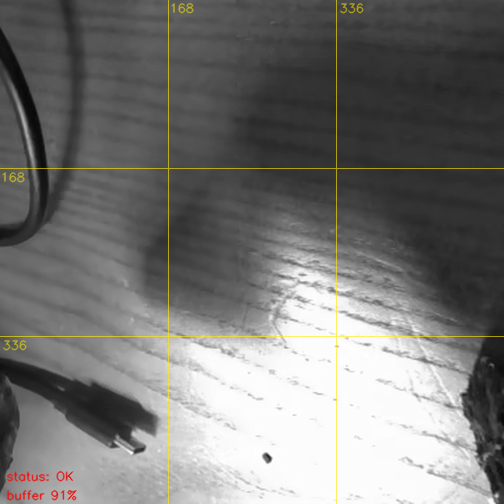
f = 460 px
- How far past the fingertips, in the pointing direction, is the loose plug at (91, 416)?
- Around 3.4 centimeters.
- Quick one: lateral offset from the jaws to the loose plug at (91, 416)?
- 4.3 centimeters to the left.
